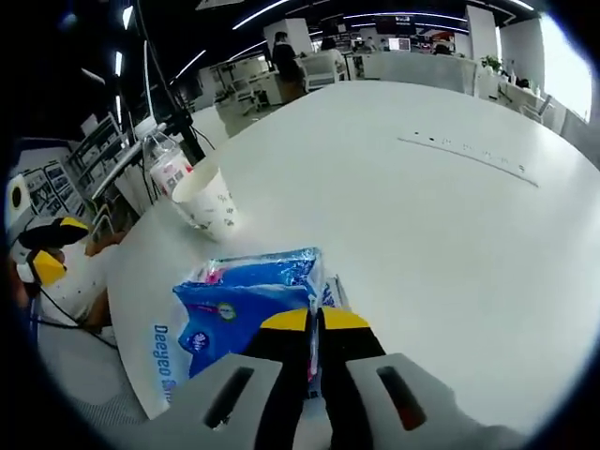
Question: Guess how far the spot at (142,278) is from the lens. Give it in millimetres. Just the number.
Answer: 221

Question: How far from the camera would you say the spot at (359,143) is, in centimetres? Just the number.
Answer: 31.8

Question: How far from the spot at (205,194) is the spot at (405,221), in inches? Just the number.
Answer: 8.2

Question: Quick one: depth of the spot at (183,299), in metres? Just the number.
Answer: 0.142

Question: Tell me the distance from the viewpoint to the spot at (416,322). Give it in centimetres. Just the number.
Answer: 12.4

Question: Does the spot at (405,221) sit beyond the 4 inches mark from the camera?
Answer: Yes.

